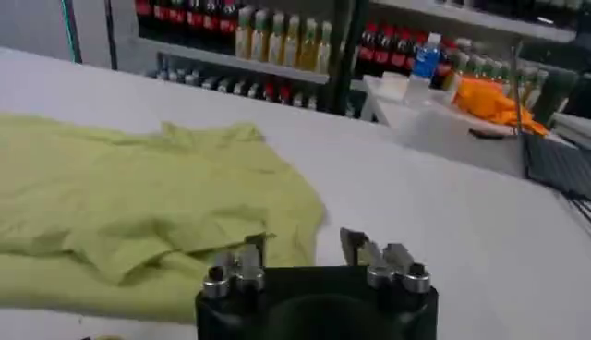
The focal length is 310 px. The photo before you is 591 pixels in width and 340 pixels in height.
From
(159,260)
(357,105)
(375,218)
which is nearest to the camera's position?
(159,260)

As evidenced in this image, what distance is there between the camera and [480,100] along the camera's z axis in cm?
95.7

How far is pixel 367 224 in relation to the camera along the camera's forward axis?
382 millimetres

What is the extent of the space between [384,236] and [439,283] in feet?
0.251

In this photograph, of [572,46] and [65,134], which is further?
[572,46]

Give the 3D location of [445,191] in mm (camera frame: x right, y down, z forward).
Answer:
(238, 26, 495)

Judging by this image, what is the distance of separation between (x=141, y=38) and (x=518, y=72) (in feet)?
5.583

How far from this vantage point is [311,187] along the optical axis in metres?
0.420

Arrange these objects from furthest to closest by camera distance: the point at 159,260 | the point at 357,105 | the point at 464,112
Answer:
the point at 357,105, the point at 464,112, the point at 159,260

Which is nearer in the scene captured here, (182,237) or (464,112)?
(182,237)

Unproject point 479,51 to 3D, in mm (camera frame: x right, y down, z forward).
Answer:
(964, -663, 1615)

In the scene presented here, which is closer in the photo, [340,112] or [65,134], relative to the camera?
[65,134]

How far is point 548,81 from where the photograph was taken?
140.0cm

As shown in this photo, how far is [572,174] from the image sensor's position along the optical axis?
0.650 m

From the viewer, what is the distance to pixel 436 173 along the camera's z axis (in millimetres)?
550

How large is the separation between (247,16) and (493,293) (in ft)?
4.417

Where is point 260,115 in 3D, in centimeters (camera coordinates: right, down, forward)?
(-7.9, -12.6, 63.6)

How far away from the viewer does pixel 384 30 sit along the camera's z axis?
1337mm

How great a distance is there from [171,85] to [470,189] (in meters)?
0.649

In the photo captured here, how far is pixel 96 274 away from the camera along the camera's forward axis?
0.817 ft

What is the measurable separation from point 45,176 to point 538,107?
5.944 feet

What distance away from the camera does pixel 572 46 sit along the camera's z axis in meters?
1.349

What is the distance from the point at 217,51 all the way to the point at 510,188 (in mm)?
1224
